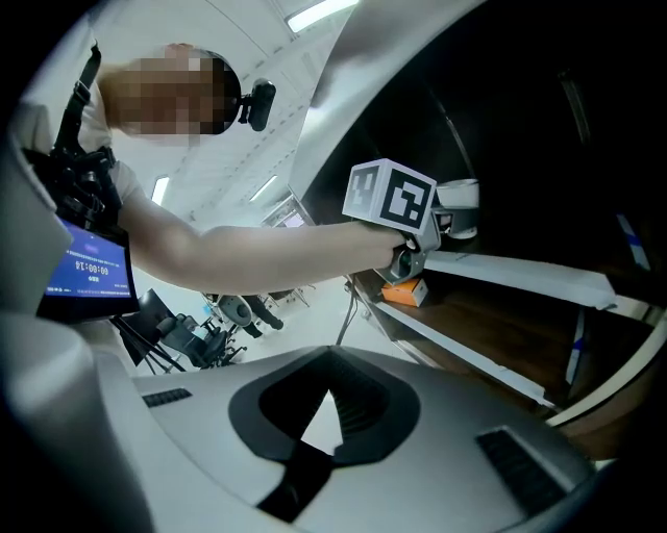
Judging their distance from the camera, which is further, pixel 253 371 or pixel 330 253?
pixel 330 253

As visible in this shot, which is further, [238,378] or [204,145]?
[204,145]

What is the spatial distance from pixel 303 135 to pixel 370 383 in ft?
1.085

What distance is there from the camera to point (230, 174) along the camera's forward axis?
3044mm

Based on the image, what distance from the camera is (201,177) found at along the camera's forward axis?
2.363 metres

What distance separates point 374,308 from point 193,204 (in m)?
4.462

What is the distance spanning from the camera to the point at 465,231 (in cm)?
18.9

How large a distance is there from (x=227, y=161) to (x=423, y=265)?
389.8 cm

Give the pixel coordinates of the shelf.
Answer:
(521,276)

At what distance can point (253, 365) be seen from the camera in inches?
2.75

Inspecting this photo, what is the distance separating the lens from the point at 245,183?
3.838 metres

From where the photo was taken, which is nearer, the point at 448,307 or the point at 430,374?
the point at 430,374

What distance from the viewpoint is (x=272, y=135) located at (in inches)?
106.35

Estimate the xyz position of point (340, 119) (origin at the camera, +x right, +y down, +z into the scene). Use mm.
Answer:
(9, -169, 146)

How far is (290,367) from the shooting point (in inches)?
2.88

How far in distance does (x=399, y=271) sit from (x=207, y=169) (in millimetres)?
3743

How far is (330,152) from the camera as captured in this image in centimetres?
20.3

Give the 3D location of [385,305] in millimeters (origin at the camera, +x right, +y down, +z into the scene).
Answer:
(218, 174, 623)

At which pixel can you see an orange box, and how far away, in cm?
[401, 294], 54.4 cm
